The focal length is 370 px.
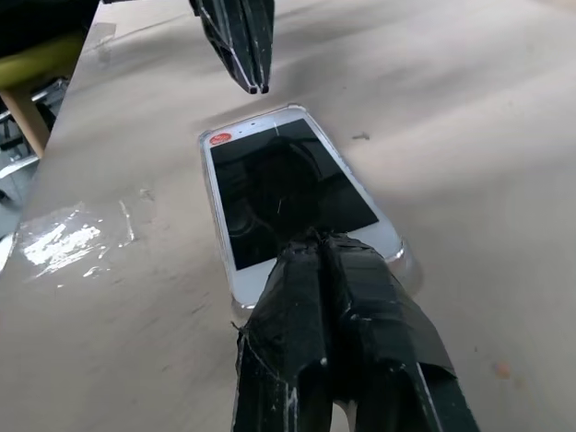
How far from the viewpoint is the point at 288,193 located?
0.144 metres

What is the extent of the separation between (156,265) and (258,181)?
53 millimetres

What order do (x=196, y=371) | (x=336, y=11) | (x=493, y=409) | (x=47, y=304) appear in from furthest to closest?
(x=336, y=11) > (x=47, y=304) > (x=196, y=371) > (x=493, y=409)

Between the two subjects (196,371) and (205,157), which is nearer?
(196,371)

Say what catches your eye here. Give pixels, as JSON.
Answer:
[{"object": "clear plastic phone case", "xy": [405, 264]}]

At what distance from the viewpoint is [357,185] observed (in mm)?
142

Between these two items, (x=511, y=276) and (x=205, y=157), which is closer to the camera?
(x=511, y=276)

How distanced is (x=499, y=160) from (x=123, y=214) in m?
0.161

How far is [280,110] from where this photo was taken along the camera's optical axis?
19.3 cm

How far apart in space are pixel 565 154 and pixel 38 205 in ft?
0.781

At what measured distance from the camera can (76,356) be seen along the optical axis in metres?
0.119

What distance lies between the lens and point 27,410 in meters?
0.109

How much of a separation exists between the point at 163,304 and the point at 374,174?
9.5 cm

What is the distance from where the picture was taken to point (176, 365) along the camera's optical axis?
109mm

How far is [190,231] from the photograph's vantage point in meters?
0.150

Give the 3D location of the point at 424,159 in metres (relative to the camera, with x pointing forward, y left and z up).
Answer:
(0.149, -0.056, 0.023)

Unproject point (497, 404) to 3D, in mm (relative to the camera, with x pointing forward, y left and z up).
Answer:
(86, -50, -45)

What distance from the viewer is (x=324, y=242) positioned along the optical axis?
8.5 centimetres
